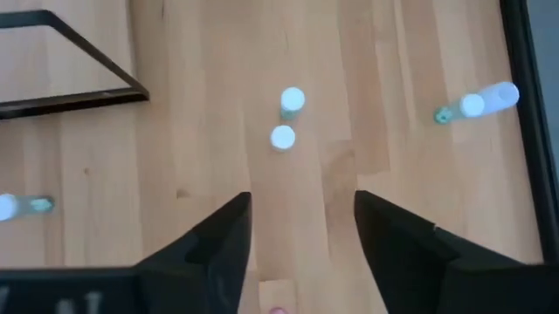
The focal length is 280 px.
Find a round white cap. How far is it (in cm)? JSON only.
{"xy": [282, 138], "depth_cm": 31.2}
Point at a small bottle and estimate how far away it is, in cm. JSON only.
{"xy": [18, 206], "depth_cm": 30.6}
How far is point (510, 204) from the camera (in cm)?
38.4
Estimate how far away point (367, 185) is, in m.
0.376
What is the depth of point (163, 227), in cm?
35.8
